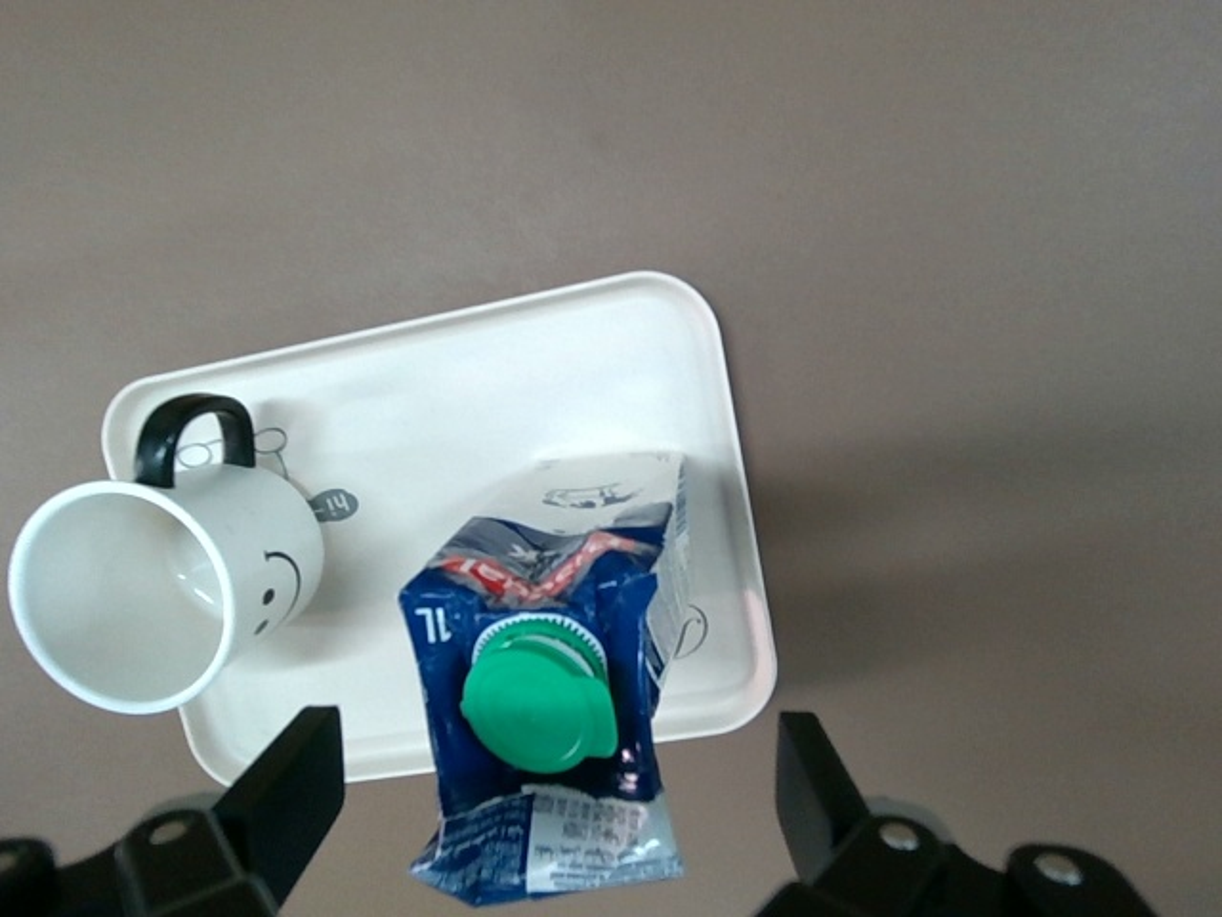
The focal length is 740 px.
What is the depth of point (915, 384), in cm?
33.2
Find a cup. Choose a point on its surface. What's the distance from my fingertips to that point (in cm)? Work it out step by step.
Where the fingertips would meet: pixel (567, 730), depth ≈ 16.4 cm
Cup: pixel (149, 577), depth ≈ 33.6 cm
Forward = object depth - fingertip depth = 33.6 - 16.4 = 17.2 cm
Right of the fingertips ≈ -20.3 cm
Down from the fingertips ≈ -0.6 cm
Straight-line distance = sqrt(forward^2 + right^2 + down^2) = sqrt(17.2^2 + (-20.3)^2 + (-0.6)^2) = 26.6 cm
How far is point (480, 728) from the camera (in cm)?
16.3
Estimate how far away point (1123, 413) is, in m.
0.324
